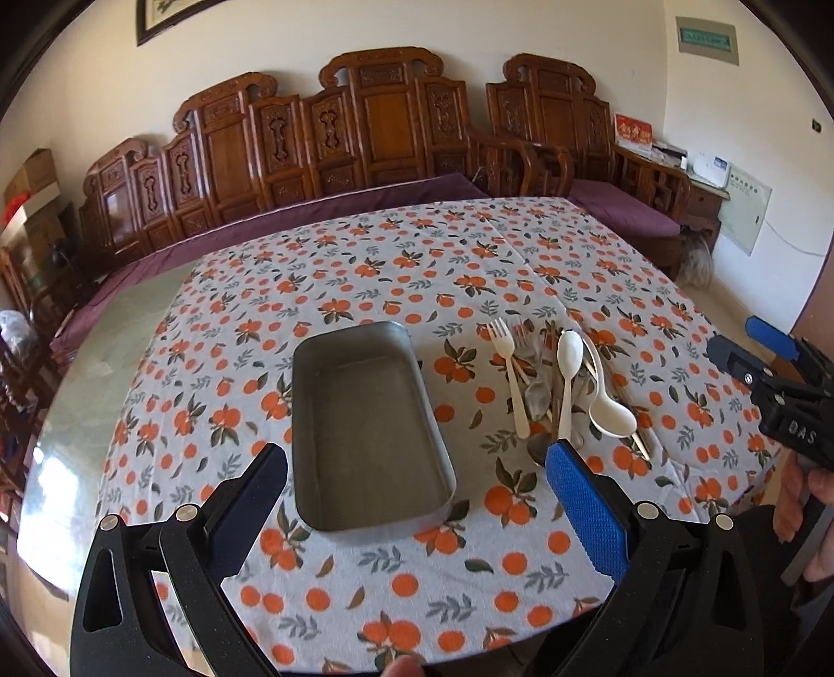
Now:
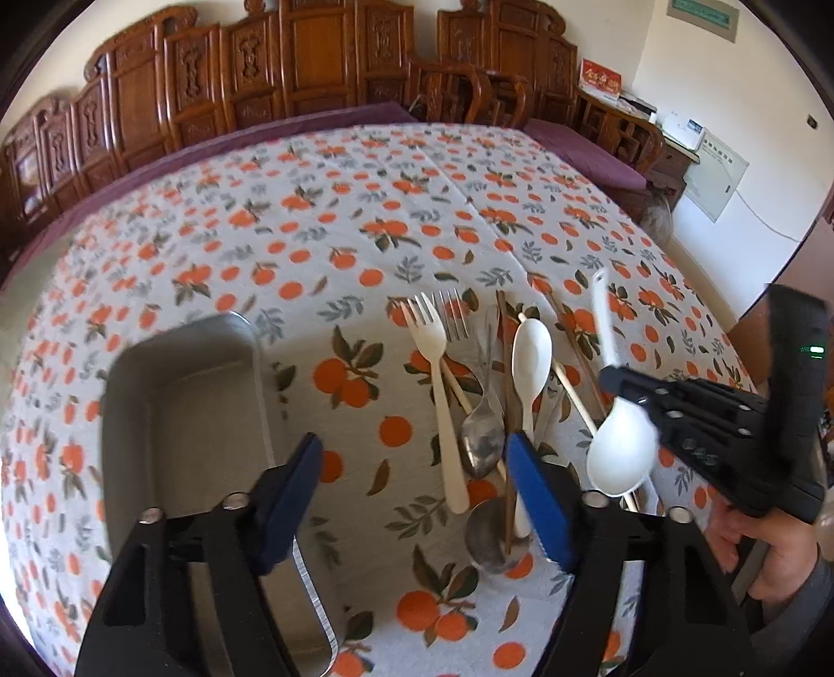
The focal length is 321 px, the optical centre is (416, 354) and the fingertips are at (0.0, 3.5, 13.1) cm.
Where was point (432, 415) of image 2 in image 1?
[507, 387]
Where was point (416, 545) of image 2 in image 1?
[498, 457]
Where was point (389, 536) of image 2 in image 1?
[481, 451]
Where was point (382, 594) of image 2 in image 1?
[476, 488]
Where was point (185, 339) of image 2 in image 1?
[353, 336]
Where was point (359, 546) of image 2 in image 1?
[463, 456]
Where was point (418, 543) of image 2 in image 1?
[499, 456]
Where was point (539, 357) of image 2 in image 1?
[576, 353]
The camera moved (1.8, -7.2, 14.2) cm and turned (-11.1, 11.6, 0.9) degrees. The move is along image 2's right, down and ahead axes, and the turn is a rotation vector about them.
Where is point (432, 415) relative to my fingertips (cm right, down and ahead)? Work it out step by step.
In image 1: (507, 387)
Lens distortion: small
With the camera's turn undone = (507, 387) rotated by (11.1, -11.6, -0.9) degrees = (440, 323)
Shift in y = 323 − 415 = -92 px
Pixels from centre = 323 − 354 = -31 px
Depth = (focal length × move down − pixels from centre × move ahead) ÷ shift = (321 × (-7.2) − (-31) × 14.2) ÷ (-92) = (-2311.2 − (-440.2)) ÷ (-92) = -1871 ÷ (-92) = 20.3 cm
Right of the camera = (x − centre x) × depth ÷ focal length = (432 − 416) × 20.3 ÷ 321 = 1.0 cm
Down from the camera = (y − centre y) × depth ÷ focal length = (415 − 354) × 20.3 ÷ 321 = 3.9 cm
From the fingertips = (right, down, depth) − fingertips = (1.0, 3.9, 20.3) − (0.0, 3.5, 13.1) = (1.0, 0.4, 7.2) cm
Between the fingers? no
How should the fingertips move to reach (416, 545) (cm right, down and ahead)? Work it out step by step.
In image 1: (498, 457)
Lens distortion: too large to triangulate
Estimated depth ≈ 16.2 cm
Right of the camera ≈ 0.0 cm
Down from the camera ≈ 11.1 cm
From the fingertips = (right, down, depth) − fingertips = (0.0, 11.1, 16.2) − (0.0, 3.5, 13.1) = (0.0, 7.6, 3.1) cm
Between the fingers? no
